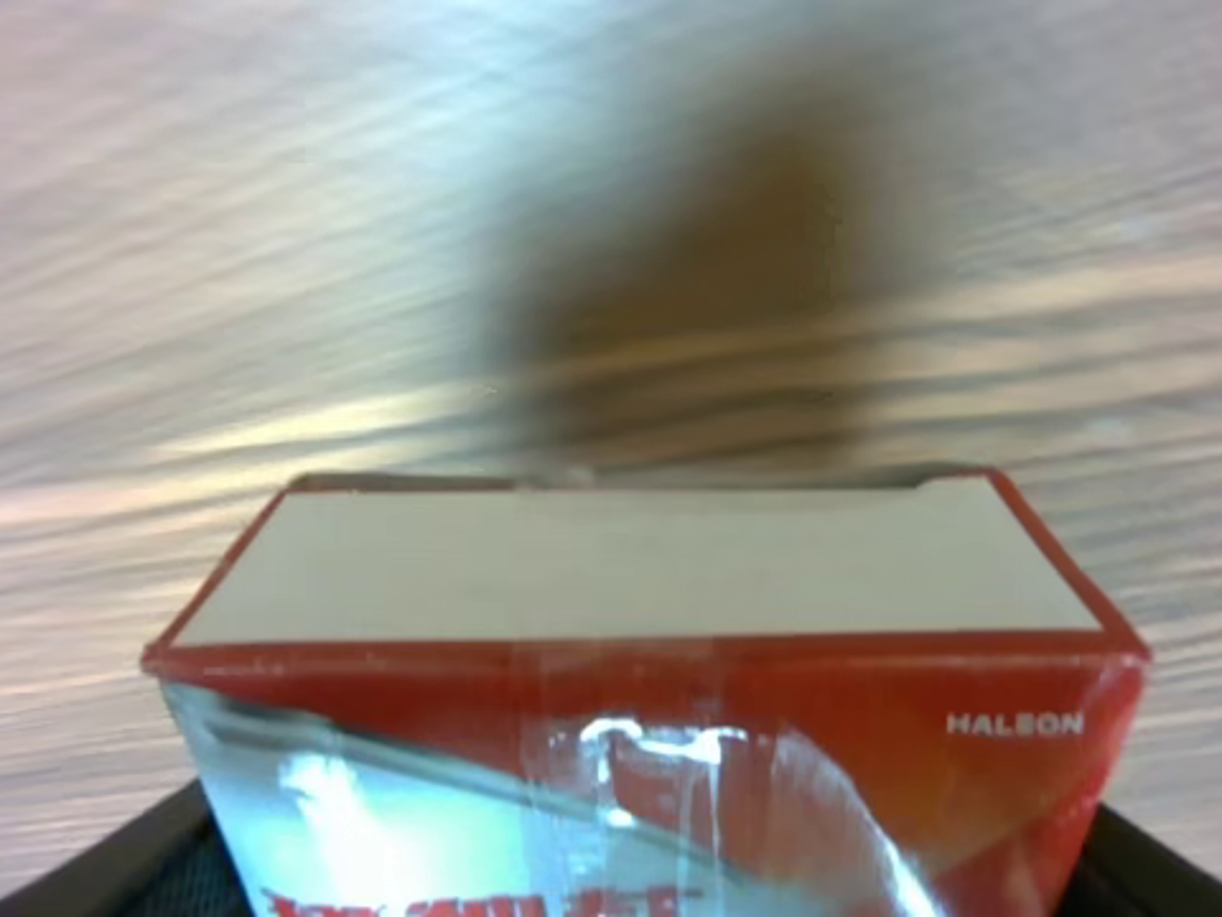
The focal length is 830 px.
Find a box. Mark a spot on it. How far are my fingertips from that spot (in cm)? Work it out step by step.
Where the fingertips would meet: at (622, 759), depth ~ 9.5 cm
Box: at (589, 701), depth ~ 5.6 cm
Ahead = object depth - fingertip depth = 5.6 - 9.5 = -3.9 cm
Right of the fingertips ~ -0.2 cm
Down from the fingertips ~ -1.8 cm
Distance = sqrt(ahead**2 + right**2 + down**2) = sqrt((-3.9)**2 + (-0.2)**2 + (-1.8)**2) = 4.3 cm
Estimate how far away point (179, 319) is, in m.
0.141
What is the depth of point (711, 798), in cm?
5.8
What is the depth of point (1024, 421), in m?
0.139
